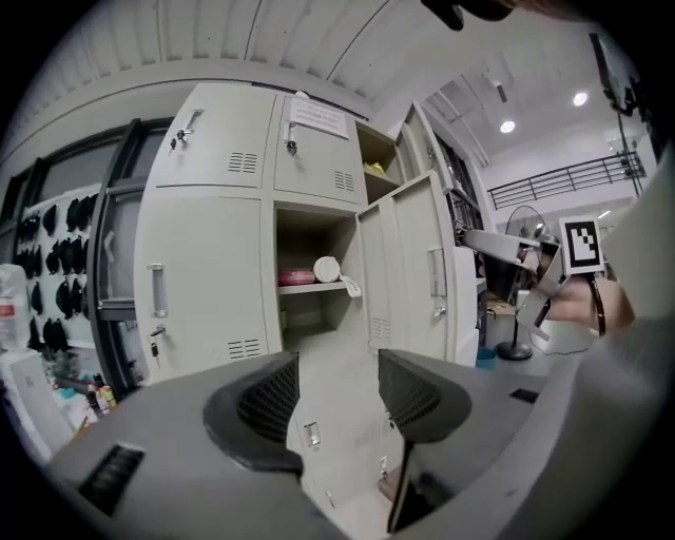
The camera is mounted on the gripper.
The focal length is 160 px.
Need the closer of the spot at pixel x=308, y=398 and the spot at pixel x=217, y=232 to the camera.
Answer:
spot at pixel x=217, y=232
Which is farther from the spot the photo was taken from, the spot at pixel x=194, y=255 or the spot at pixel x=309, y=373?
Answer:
spot at pixel x=309, y=373
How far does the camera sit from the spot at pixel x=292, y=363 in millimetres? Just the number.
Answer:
101
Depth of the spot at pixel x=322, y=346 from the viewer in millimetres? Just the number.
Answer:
508
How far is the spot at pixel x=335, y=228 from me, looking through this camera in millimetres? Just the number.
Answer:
620
